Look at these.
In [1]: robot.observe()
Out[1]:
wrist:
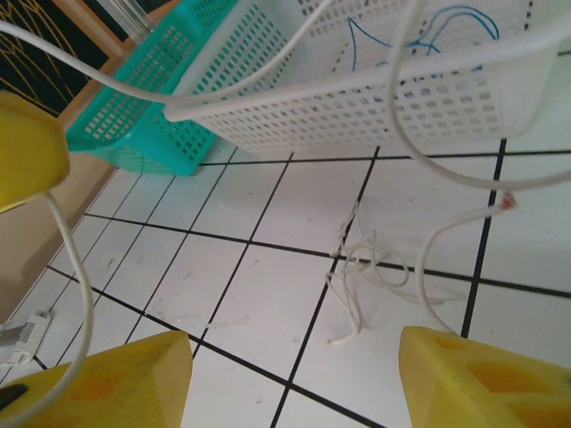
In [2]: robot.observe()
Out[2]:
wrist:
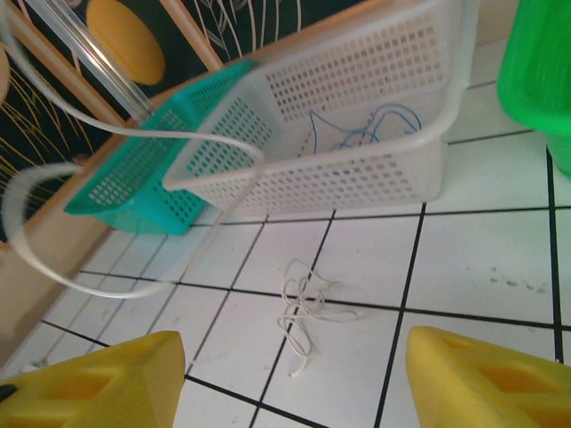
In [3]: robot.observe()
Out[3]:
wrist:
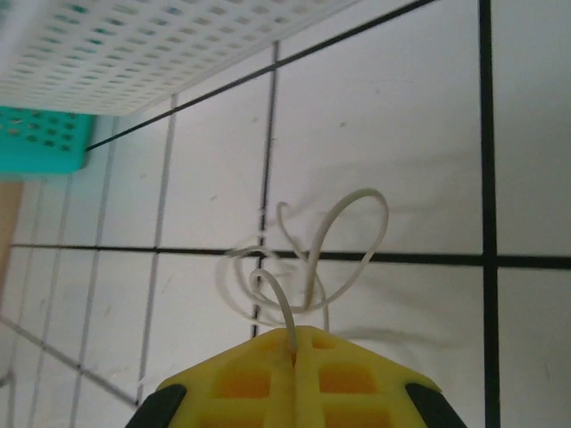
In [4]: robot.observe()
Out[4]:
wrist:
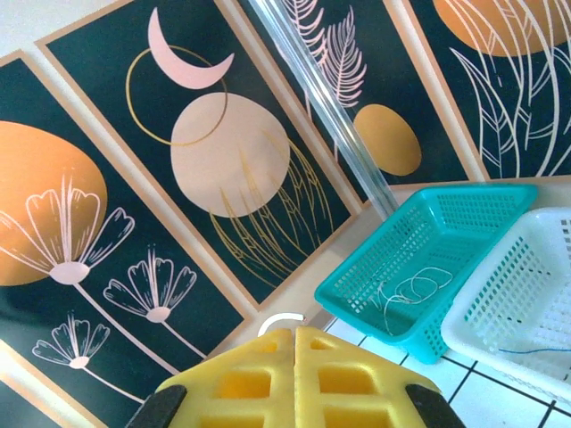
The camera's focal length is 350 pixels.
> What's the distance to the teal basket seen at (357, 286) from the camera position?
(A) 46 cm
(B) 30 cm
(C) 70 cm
C
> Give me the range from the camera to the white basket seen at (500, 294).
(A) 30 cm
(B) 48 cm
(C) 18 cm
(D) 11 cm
B
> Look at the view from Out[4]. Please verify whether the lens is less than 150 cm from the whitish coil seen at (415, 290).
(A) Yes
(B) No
A
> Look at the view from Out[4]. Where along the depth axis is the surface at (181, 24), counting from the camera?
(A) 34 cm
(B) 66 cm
B
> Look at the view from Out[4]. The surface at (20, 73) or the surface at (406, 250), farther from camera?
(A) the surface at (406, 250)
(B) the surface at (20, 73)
A
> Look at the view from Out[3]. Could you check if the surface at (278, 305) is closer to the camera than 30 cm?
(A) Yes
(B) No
A
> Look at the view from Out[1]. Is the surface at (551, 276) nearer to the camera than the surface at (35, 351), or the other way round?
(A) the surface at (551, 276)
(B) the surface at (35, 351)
A
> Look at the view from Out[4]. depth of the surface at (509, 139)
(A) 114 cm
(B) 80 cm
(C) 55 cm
C
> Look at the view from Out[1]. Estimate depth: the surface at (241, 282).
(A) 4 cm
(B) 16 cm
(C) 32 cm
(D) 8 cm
C
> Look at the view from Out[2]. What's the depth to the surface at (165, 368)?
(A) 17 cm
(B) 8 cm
B
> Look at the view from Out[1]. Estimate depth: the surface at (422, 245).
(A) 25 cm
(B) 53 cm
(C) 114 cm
A
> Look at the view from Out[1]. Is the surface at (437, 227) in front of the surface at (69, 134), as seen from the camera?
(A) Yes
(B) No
A
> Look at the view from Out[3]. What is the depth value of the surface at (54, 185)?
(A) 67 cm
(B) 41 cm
B
